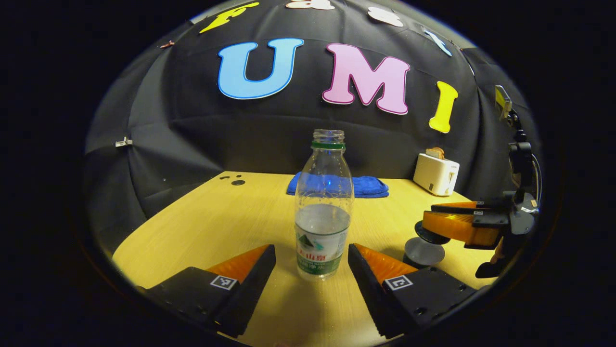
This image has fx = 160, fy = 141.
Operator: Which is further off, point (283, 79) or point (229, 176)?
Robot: That would be point (229, 176).
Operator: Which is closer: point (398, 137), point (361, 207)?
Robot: Point (361, 207) sits closer.
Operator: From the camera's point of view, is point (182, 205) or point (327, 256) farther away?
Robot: I think point (182, 205).
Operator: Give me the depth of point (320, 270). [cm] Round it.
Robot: Its depth is about 16 centimeters.
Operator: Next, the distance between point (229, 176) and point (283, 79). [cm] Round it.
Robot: It's about 46 centimeters.
